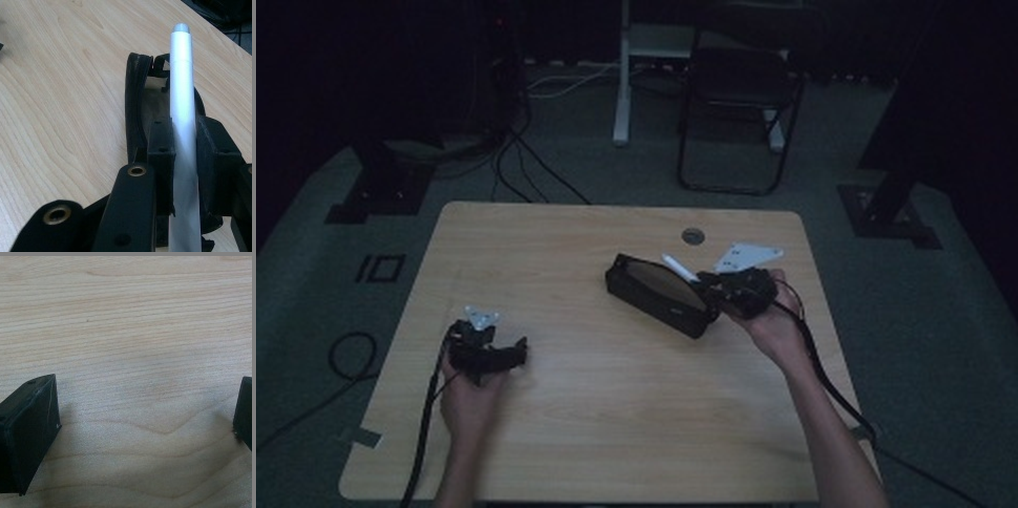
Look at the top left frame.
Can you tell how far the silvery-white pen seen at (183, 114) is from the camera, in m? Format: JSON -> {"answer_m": 0.107}
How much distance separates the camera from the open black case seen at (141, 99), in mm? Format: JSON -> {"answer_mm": 225}
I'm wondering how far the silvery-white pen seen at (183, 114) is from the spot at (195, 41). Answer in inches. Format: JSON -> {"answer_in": 13.2}
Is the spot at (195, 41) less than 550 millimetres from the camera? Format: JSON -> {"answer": true}
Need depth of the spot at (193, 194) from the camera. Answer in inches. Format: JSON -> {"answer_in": 3.6}
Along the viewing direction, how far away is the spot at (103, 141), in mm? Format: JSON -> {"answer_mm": 272}
